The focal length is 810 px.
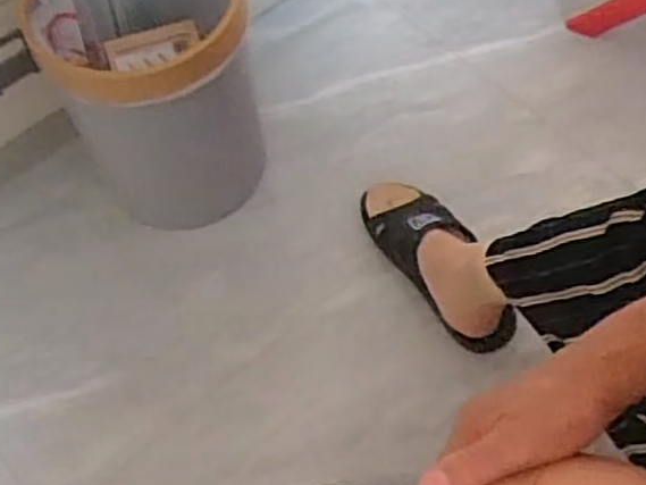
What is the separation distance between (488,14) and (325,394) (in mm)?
632

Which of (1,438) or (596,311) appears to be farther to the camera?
(1,438)

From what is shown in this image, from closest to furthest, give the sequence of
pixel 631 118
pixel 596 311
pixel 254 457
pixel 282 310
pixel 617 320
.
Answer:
pixel 617 320
pixel 596 311
pixel 254 457
pixel 282 310
pixel 631 118

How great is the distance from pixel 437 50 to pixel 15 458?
2.527ft

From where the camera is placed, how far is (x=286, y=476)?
873mm

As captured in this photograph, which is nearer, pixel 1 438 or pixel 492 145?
pixel 1 438

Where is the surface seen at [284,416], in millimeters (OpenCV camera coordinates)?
(-43, 193, 906)

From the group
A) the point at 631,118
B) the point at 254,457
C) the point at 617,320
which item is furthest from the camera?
the point at 631,118

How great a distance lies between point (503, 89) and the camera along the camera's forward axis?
111.6 cm

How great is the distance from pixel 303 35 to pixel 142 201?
34.7cm

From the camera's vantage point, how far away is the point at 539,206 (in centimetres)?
103.0

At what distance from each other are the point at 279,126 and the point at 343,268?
215 millimetres

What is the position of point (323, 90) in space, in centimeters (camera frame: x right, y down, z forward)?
(0.0, -21.2, 112.5)

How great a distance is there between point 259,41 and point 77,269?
0.41 metres

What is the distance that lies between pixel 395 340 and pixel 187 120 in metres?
0.38

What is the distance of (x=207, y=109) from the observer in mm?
1054

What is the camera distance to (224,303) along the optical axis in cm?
98.3

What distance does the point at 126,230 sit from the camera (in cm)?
102.9

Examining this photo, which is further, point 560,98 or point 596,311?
point 560,98

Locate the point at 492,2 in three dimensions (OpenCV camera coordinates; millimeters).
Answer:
(254, -360, 1211)

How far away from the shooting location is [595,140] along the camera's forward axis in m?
1.06

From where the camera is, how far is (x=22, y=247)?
1027mm

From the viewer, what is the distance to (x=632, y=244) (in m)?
0.64
